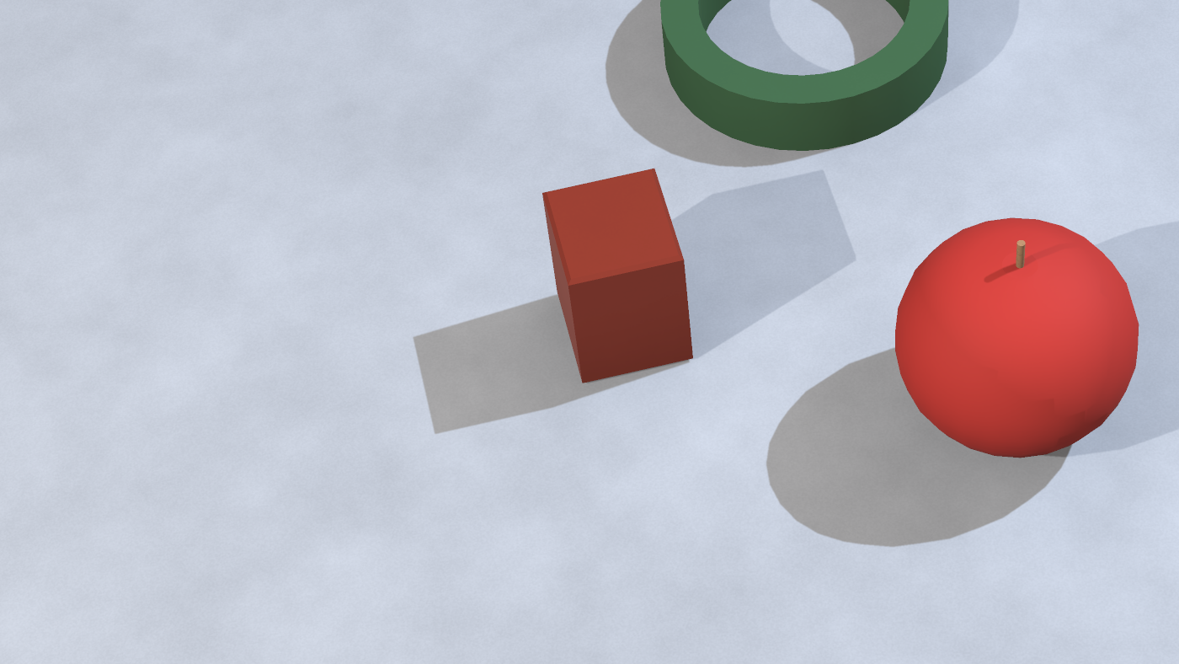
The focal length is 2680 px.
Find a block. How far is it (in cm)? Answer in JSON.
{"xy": [619, 275], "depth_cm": 85.3}
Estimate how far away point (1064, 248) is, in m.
0.82
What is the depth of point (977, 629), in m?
0.82
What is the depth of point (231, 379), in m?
0.91
